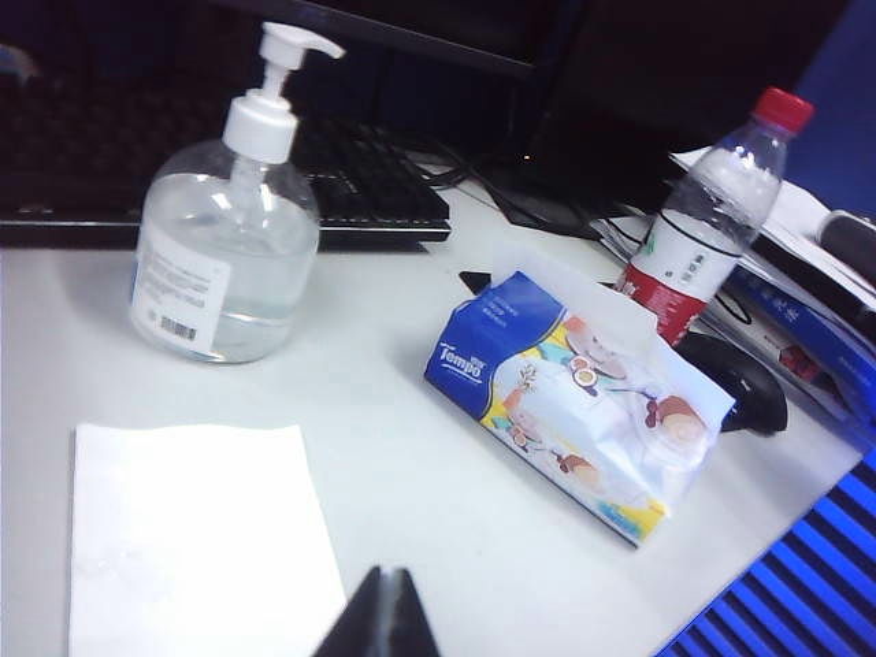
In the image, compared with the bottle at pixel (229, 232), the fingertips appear lower.
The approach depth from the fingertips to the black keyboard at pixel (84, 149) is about 310 millimetres.
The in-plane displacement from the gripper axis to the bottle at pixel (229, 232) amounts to 95 millimetres left and 21 millimetres down.
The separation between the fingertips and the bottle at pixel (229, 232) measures 230 millimetres.
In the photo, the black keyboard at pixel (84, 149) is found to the left of the gripper.
